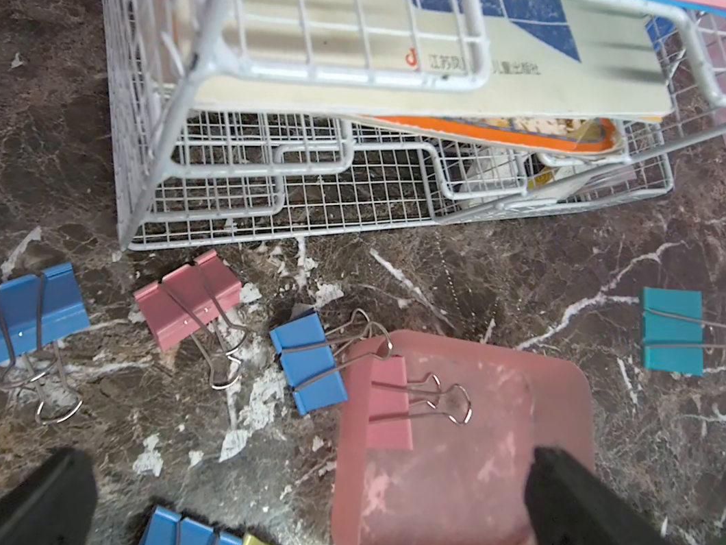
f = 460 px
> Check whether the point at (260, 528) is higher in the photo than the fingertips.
No.
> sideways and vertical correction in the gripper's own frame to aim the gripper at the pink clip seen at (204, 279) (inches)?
It's 2.3 inches to the left and 2.3 inches down.
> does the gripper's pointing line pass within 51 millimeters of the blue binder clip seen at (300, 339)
no
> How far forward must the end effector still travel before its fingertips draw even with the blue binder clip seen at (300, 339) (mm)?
155 millimeters in the pointing direction.
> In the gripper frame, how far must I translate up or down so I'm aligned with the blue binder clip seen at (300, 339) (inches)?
The gripper should go 4.1 inches down.
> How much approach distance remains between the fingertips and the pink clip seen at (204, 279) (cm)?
Looks like 14.8 centimeters.
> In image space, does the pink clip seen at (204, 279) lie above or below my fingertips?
The pink clip seen at (204, 279) appears above the fingertips in the picture.
